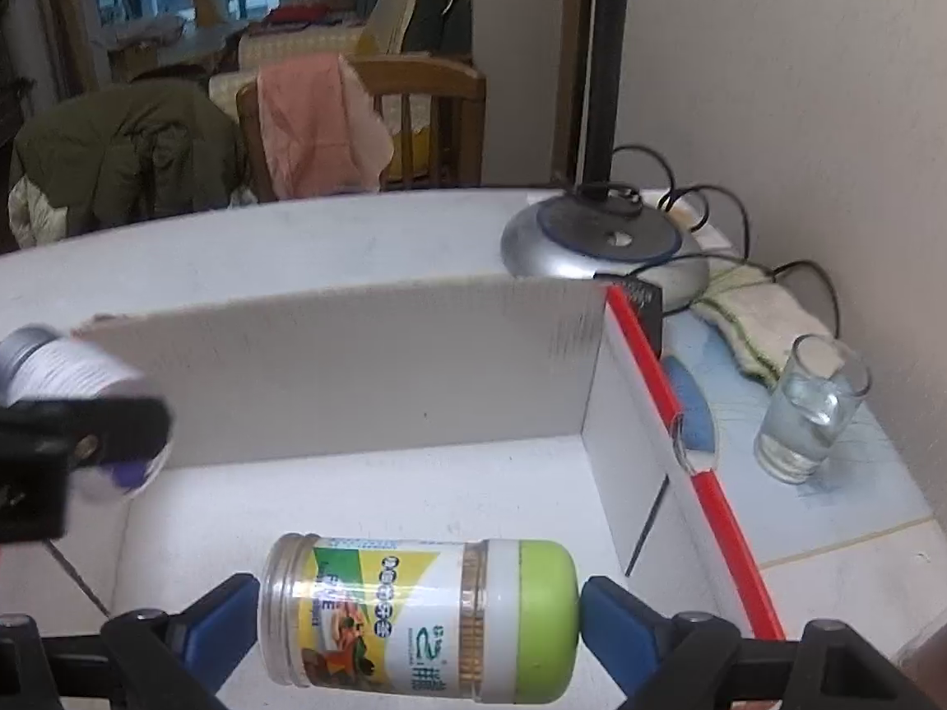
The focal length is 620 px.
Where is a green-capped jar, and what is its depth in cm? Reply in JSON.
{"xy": [421, 621], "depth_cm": 12.9}
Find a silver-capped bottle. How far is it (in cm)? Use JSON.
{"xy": [59, 370], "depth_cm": 15.5}
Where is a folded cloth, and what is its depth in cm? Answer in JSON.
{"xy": [750, 308], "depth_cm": 42.7}
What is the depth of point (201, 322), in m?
0.278
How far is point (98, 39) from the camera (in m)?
2.441
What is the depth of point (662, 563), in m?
0.243
